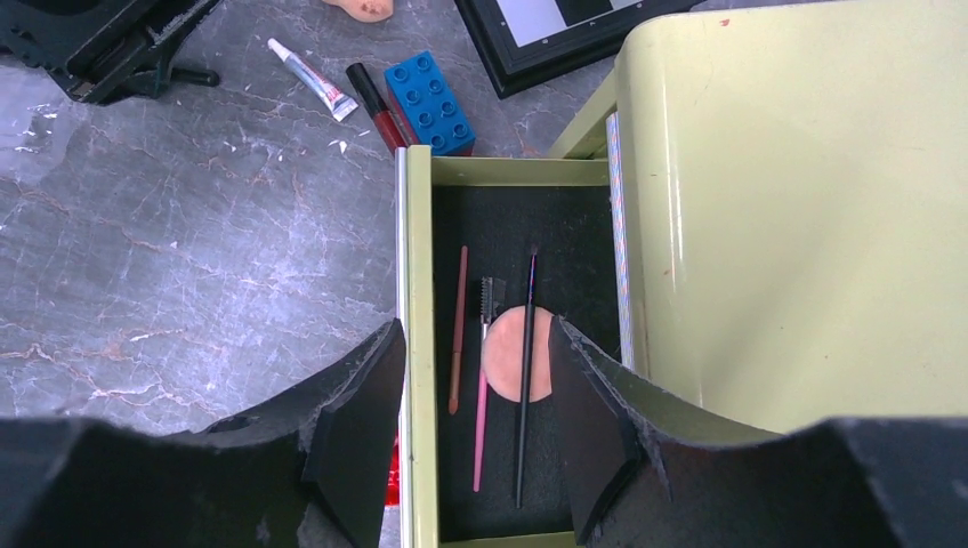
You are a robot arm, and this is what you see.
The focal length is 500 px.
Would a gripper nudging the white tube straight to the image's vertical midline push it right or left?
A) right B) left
A
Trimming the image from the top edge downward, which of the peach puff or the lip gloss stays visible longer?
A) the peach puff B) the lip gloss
A
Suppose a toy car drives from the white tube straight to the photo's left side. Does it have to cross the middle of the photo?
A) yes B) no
B
